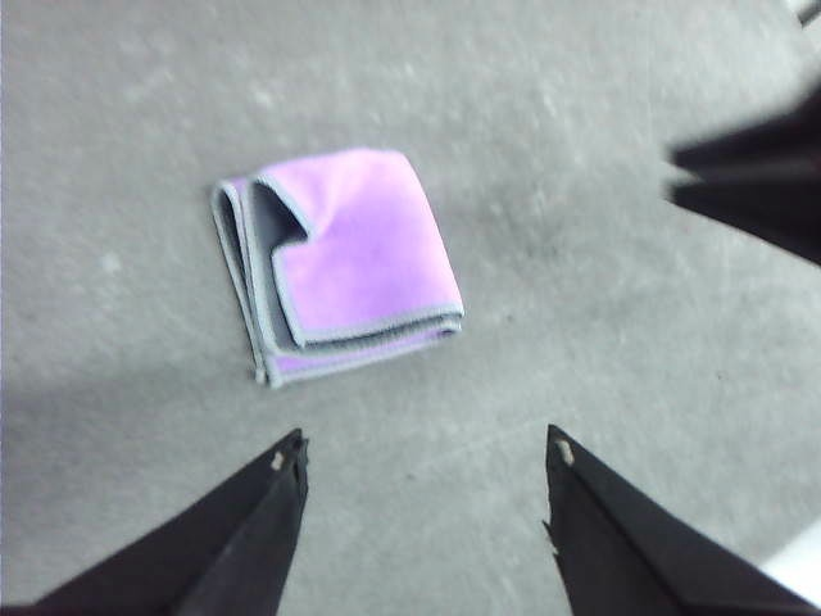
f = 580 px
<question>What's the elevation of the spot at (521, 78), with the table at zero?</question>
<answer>0.0 centimeters.</answer>
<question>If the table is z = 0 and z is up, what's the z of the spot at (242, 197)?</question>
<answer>2.6 centimeters.</answer>
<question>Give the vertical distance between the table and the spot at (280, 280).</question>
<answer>1.6 centimeters.</answer>
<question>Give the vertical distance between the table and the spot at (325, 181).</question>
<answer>2.0 centimeters.</answer>
